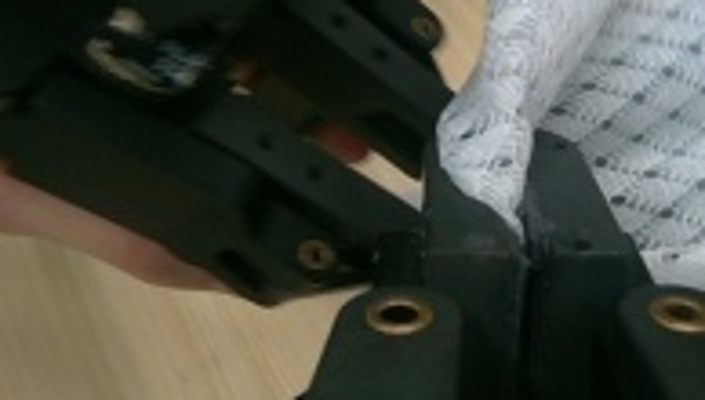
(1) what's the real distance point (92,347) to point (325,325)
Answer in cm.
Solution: 7.8cm
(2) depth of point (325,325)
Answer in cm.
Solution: 27.4cm
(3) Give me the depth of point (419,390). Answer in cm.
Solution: 6.3cm
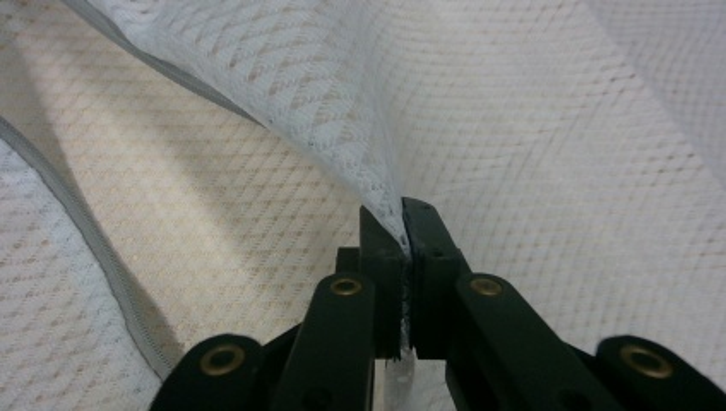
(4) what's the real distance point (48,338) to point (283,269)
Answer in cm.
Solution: 7.9cm
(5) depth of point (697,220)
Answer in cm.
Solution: 16.6cm
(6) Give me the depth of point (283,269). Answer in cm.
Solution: 13.9cm
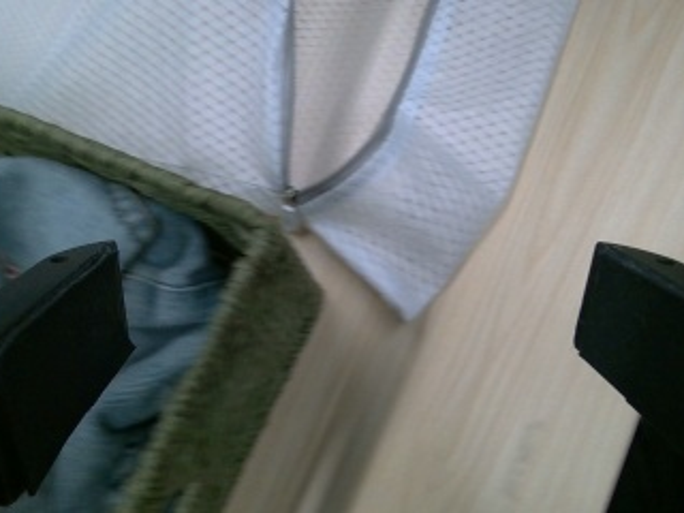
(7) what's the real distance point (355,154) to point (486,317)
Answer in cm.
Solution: 11.3cm
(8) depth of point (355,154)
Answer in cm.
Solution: 26.5cm
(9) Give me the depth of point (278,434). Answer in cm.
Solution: 23.6cm
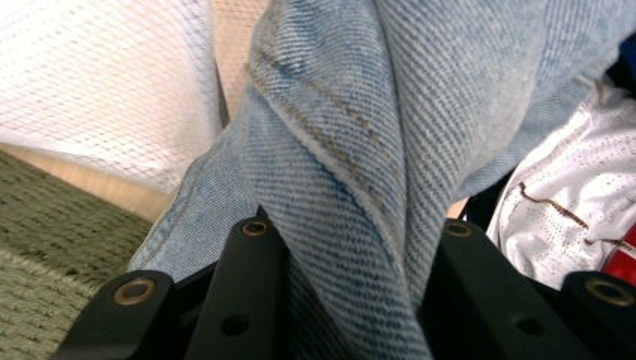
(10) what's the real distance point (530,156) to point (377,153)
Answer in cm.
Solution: 32.0cm
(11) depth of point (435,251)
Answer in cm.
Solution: 7.3cm
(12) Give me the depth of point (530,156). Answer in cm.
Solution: 31.8cm
